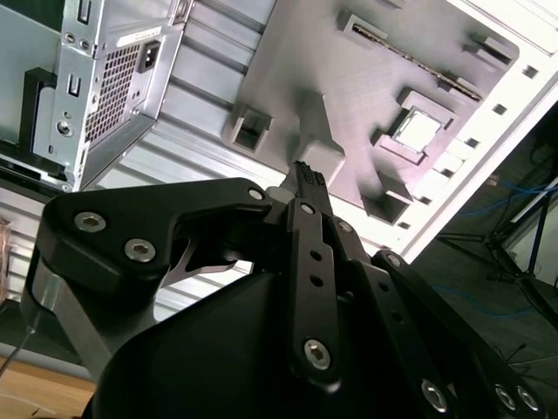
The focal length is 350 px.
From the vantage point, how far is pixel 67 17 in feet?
0.528

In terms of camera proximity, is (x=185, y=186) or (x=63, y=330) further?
(x=185, y=186)

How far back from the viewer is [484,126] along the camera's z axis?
355 mm

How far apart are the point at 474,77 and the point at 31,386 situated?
1.105 metres

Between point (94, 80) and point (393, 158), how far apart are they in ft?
0.957

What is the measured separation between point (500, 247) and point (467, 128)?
3.683 ft

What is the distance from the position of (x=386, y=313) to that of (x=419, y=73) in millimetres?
303

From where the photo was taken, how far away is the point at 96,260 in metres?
0.068

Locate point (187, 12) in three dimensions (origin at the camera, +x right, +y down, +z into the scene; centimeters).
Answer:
(-7.8, -17.1, 29.9)

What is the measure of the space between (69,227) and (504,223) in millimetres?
1585

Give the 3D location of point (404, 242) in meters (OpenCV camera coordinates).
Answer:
(0.162, 0.043, 0.438)

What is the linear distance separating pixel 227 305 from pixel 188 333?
1.2cm

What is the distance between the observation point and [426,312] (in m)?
0.103

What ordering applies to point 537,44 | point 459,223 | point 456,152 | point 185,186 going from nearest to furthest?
point 185,186, point 537,44, point 456,152, point 459,223

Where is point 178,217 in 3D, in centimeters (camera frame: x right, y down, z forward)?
(-2.6, 0.2, 8.9)

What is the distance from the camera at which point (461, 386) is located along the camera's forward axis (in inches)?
3.38

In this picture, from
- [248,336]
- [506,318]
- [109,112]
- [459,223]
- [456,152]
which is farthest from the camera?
[506,318]

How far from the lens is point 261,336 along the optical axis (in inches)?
2.83

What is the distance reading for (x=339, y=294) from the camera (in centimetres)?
10.2

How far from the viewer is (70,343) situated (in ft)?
0.264

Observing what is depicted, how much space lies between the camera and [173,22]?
272 mm

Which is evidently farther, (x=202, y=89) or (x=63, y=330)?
(x=202, y=89)

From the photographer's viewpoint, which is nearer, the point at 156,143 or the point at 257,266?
the point at 257,266
